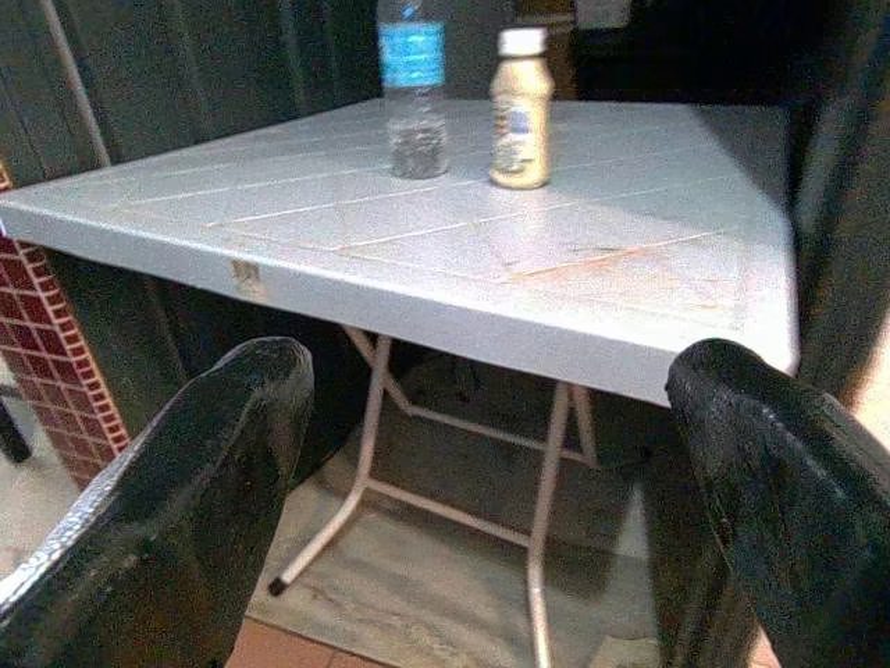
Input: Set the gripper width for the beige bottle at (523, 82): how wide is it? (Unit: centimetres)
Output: 4.8
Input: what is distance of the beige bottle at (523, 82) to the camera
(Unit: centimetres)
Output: 47.8
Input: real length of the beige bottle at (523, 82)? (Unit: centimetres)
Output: 12.9
